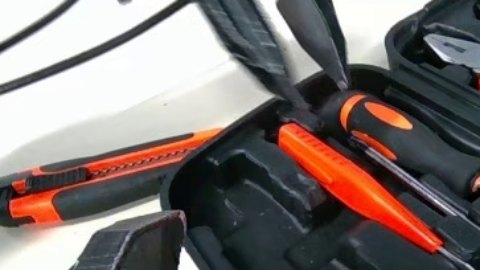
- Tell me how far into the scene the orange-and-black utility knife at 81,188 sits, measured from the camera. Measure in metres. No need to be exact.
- Approximately 0.27m
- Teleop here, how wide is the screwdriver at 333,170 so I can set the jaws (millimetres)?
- Approximately 14mm
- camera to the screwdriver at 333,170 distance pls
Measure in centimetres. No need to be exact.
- Approximately 24cm
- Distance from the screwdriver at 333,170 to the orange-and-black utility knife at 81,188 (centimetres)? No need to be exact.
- Approximately 13cm
